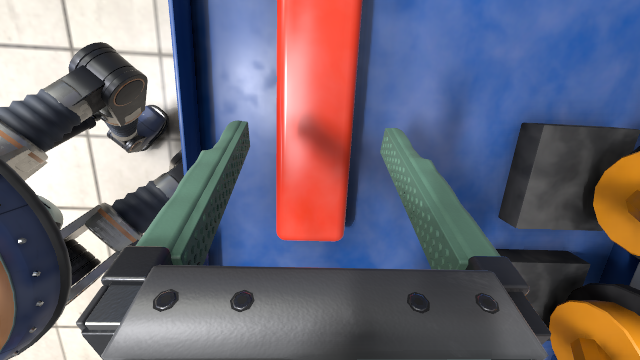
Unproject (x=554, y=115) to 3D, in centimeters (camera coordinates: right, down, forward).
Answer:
(24.9, -6.8, 28.8)

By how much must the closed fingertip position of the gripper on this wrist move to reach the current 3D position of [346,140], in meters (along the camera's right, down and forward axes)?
(0.026, -0.010, 0.080)

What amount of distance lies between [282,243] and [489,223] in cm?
24.5

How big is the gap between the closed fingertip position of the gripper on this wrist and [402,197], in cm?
6.5

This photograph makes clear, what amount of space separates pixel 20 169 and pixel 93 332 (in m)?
0.730

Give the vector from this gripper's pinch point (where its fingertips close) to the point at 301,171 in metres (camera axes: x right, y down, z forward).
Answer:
(-0.015, 0.018, 0.085)

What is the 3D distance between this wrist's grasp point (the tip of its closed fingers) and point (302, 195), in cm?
10.1

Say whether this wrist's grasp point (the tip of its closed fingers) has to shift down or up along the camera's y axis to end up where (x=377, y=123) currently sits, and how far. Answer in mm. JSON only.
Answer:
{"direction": "up", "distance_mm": 33}

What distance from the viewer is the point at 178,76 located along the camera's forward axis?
0.755ft

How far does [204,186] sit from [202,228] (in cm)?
1.9

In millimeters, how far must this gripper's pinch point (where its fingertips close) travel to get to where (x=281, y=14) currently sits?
120

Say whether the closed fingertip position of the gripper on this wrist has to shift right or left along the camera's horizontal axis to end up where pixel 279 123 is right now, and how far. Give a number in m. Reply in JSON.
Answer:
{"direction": "left", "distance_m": 0.034}

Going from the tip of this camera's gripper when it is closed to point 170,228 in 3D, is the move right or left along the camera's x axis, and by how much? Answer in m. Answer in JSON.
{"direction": "left", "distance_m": 0.044}

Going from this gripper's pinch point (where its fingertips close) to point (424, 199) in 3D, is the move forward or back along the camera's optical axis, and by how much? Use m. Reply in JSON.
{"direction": "back", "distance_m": 0.059}

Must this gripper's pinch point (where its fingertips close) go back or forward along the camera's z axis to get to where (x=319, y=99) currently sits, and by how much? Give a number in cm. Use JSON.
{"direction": "forward", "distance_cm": 6.8}

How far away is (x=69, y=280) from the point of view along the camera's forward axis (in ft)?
1.137

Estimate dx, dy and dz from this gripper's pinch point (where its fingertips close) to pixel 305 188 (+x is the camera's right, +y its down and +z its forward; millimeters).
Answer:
(-12, 34, 90)

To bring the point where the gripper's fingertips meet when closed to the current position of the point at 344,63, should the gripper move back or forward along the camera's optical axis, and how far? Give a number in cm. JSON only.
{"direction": "forward", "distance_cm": 6.1}

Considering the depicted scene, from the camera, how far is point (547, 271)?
1.008 ft

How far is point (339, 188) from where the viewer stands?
25.7 cm
